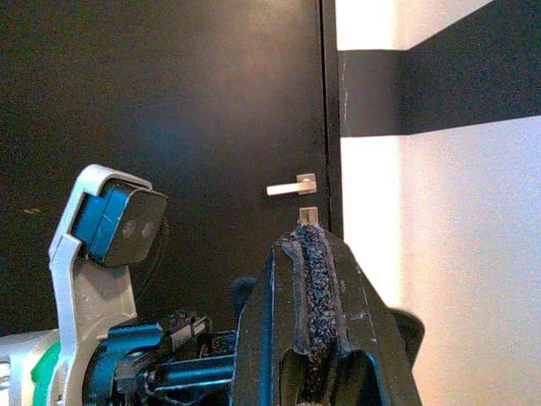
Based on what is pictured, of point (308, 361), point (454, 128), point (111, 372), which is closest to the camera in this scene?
point (308, 361)

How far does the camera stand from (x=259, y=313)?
76 millimetres

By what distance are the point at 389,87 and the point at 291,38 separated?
11.50 inches

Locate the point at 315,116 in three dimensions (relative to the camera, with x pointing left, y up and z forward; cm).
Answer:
(-11.5, 21.4, 88.3)

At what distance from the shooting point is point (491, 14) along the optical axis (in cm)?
65.8

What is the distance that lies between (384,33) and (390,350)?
3.243ft

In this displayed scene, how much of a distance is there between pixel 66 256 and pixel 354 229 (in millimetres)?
857

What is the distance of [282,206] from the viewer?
89.0 centimetres

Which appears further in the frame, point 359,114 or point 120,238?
point 359,114

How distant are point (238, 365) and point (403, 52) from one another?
3.304ft

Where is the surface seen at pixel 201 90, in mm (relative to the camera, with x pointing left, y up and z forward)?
(172, 267, 843)

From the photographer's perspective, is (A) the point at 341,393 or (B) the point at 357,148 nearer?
(A) the point at 341,393

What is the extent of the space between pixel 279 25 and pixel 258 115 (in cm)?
22.9

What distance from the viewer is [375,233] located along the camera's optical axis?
3.107 ft

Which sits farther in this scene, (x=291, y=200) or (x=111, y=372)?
(x=291, y=200)

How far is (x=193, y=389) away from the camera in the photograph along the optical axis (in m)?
0.124

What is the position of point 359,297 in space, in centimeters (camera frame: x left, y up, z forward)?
(-2.0, -2.2, 7.8)

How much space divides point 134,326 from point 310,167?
0.779 m

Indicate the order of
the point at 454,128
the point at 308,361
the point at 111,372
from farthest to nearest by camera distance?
1. the point at 454,128
2. the point at 111,372
3. the point at 308,361

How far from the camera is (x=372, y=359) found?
0.066 m

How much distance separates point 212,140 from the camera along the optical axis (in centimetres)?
85.4

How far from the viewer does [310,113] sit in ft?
2.891

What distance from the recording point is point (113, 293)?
0.162 meters
